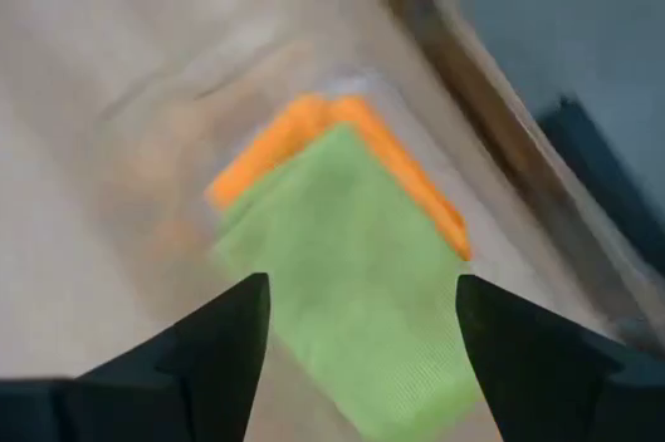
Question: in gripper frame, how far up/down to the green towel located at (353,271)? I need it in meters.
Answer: 0.04 meters down.

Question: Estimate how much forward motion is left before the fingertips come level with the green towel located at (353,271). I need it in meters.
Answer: 0.09 meters forward.

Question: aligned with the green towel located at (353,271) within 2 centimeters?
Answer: No.

